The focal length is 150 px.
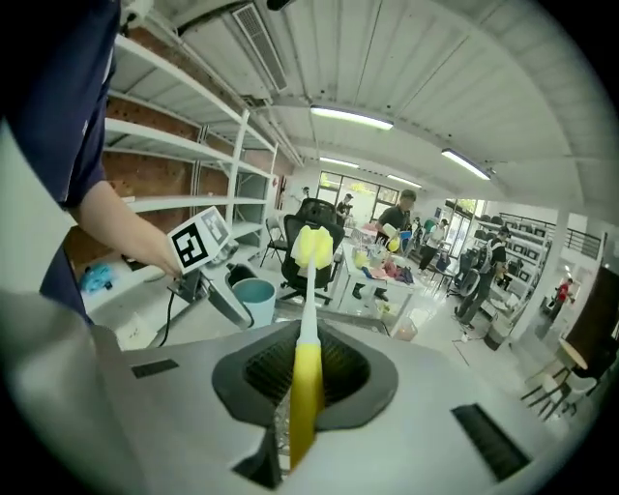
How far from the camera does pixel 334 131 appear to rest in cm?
268.4

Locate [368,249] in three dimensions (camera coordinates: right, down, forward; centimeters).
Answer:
(46.2, 2.5, 110.8)

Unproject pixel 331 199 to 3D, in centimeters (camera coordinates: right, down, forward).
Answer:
(64.3, -145.8, 437.2)

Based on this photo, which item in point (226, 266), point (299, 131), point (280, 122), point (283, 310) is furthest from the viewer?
point (299, 131)

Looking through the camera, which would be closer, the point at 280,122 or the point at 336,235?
the point at 336,235

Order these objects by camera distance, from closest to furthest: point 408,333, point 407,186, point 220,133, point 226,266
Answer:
point 226,266
point 408,333
point 220,133
point 407,186

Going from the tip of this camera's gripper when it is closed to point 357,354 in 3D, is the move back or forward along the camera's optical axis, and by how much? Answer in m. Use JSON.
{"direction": "back", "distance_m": 0.046}

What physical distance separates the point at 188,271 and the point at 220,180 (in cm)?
214.7

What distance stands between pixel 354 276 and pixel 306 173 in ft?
13.44

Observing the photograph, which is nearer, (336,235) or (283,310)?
(283,310)

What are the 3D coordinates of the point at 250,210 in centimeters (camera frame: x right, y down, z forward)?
(-99.9, -61.6, 232.5)

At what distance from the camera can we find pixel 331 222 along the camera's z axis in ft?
3.61

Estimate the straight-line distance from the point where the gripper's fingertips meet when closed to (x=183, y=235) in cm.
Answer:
19.2

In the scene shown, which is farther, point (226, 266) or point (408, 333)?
point (408, 333)

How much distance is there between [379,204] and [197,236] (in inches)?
189.51

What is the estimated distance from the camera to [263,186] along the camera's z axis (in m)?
2.22

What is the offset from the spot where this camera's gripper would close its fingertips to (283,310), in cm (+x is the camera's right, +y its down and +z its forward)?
(-11.5, 24.1, 52.9)

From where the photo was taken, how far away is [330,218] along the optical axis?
1123mm

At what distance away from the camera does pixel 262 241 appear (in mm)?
2504

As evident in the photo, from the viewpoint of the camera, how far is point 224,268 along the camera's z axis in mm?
221

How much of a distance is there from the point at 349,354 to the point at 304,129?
3825mm

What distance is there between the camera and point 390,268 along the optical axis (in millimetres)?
963

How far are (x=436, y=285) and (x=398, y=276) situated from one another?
3052 mm

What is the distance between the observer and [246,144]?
1731 millimetres

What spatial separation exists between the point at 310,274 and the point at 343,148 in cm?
418.8

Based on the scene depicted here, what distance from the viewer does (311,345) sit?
83 millimetres

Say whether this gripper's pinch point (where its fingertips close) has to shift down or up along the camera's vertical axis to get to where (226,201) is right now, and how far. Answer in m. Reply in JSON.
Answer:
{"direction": "up", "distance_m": 0.506}
